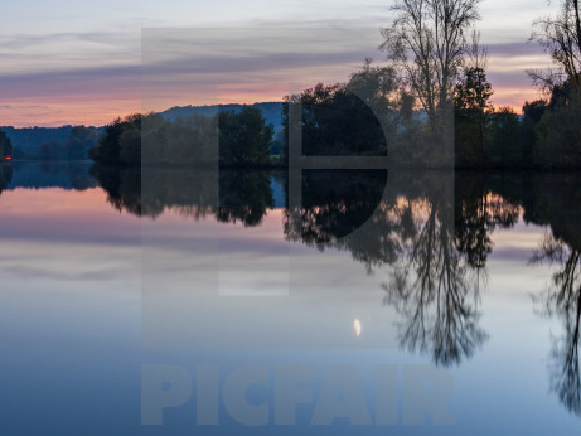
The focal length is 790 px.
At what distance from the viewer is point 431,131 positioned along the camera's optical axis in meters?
42.2

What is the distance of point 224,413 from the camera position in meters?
5.78

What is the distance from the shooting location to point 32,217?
24214 mm

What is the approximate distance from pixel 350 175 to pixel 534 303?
34.3m

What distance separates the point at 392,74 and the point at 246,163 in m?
20.6

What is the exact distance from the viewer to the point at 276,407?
586 centimetres

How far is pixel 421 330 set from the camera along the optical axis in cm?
813

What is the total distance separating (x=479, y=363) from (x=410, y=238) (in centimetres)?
875

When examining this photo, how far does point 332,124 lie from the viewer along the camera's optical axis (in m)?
52.9

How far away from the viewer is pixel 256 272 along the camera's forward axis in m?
11.8

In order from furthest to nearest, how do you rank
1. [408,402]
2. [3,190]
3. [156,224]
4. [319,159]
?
[319,159]
[3,190]
[156,224]
[408,402]

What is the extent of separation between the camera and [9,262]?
13.8 m

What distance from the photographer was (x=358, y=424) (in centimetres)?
551

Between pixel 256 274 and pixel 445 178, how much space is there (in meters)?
26.7

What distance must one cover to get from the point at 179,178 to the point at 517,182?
24.2m

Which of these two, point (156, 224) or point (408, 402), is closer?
point (408, 402)

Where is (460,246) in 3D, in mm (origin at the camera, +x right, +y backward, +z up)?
(3050, -14255, -492)

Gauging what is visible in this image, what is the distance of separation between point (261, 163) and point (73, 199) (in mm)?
30191

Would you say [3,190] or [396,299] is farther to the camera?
[3,190]

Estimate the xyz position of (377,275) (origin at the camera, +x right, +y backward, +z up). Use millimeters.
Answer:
(1256, -11524, -813)

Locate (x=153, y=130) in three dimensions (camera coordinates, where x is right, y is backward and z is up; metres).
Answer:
(-13.31, -76.61, 8.56)

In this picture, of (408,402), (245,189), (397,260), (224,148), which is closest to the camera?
(408,402)

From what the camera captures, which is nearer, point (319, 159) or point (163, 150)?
point (319, 159)
